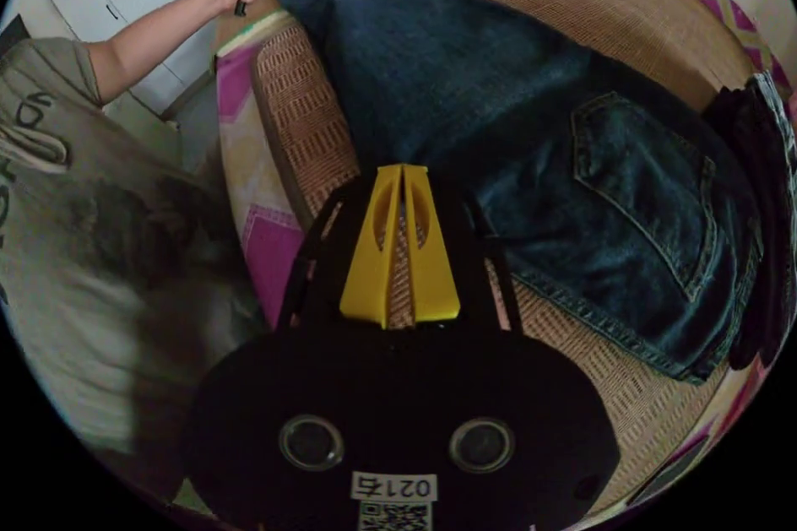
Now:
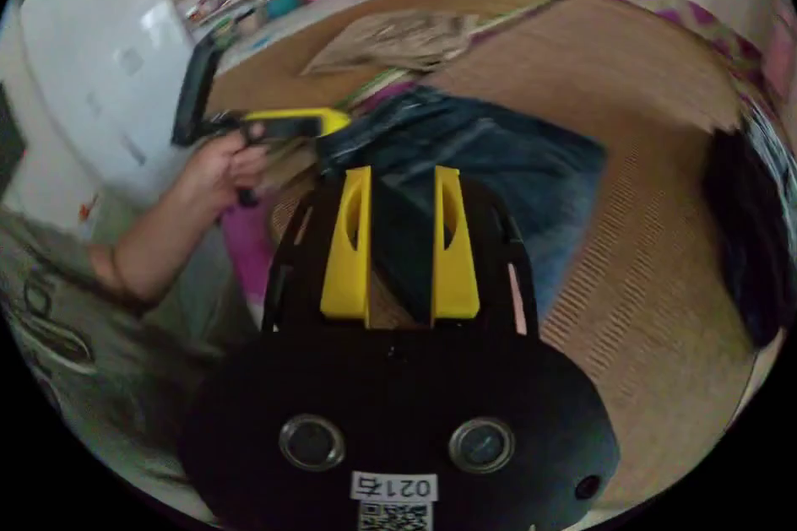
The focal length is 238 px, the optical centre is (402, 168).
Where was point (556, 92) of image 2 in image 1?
out of view
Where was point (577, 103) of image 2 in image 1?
[575, 4]
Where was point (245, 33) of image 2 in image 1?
out of view
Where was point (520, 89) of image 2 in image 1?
out of view
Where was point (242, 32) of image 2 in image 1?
out of view
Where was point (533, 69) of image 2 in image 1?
out of view
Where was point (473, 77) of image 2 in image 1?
out of view
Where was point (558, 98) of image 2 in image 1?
out of view
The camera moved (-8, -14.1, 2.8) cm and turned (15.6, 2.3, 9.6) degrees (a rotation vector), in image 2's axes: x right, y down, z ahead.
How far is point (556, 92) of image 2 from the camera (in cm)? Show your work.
Match in image 1: out of view, so can't triangulate
Depth ≈ 43.1 cm
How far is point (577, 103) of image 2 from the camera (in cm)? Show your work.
Match in image 1: (575, 4)
Lens distortion: too large to triangulate
Depth ≈ 40.1 cm
